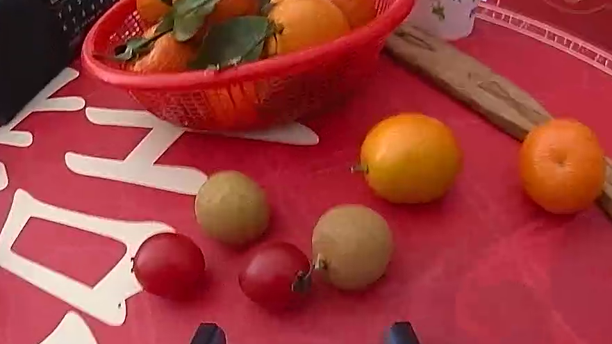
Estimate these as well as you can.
Question: I'm trying to tell which is farther from the camera, the red basket or the round brown fruit near 352,238.
Answer: red basket

Question: Can you tell how far the black radio is from the camera in cm? Just the number.
Answer: 22

Question: Could you tell me how far apart the black radio near 12,41 and the red basket near 286,87 really are in cm? Just the number.
Answer: 22

